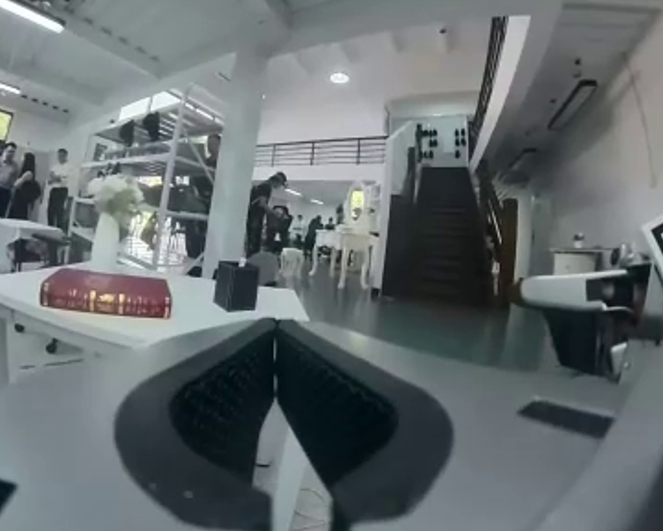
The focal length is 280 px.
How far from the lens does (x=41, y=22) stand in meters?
0.914

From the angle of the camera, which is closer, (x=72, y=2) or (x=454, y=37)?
(x=72, y=2)

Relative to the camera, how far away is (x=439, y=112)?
294.24 inches

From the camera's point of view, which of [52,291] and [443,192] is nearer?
[52,291]

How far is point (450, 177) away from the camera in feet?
21.680

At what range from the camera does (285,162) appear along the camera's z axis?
7.919m

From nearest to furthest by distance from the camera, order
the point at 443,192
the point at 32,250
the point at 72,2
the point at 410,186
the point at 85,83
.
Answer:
1. the point at 72,2
2. the point at 32,250
3. the point at 85,83
4. the point at 410,186
5. the point at 443,192

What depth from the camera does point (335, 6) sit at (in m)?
1.650

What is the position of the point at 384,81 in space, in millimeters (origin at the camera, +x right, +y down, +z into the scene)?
(1755, -5092, 6864)

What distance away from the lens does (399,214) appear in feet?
11.949

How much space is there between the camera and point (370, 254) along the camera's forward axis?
13.993 ft

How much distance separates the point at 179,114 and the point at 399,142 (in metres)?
3.481

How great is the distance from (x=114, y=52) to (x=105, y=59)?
639 mm

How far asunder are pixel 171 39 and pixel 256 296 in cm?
305.9

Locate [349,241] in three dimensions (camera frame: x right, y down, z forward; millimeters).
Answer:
(265, -332, 4013)

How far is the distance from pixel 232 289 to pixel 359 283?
149.90 inches

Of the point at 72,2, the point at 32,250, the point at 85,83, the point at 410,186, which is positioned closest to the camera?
the point at 72,2

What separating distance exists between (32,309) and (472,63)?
9.055 m

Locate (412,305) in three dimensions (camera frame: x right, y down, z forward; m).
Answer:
(0.950, 0.489, 3.413)

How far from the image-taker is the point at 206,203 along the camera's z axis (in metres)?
2.174

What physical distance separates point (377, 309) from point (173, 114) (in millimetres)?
2786

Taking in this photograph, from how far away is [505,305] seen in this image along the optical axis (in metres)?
3.268

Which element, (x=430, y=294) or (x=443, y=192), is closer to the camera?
(x=430, y=294)
